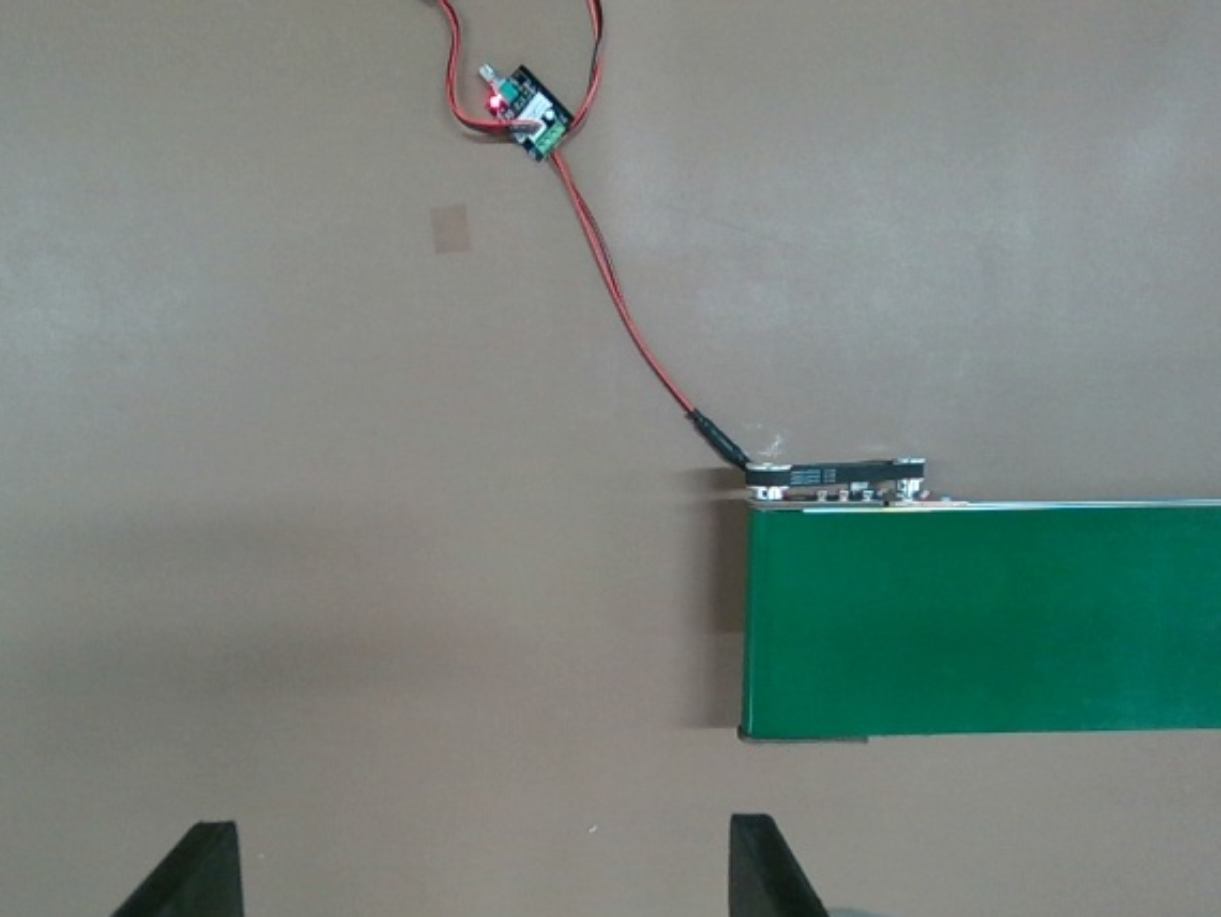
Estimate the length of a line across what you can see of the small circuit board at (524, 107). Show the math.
Real size ≈ 6.7 cm
Endpoints: (485, 65), (558, 143)
Size in pixels = sqrt((558 - 485)^2 + (143 - 65)^2) = 107 px
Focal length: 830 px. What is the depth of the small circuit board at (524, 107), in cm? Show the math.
Distance from the camera = focal length * real size / size in pixels = 830 * 6.7 / 107 = 52.0 cm
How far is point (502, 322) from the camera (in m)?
0.552
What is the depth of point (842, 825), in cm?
62.0
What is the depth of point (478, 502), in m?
0.573
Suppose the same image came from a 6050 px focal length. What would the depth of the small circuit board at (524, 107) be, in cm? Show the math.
Distance from the camera = focal length * real size / size in pixels = 6050 * 6.7 / 107 = 378.8 cm
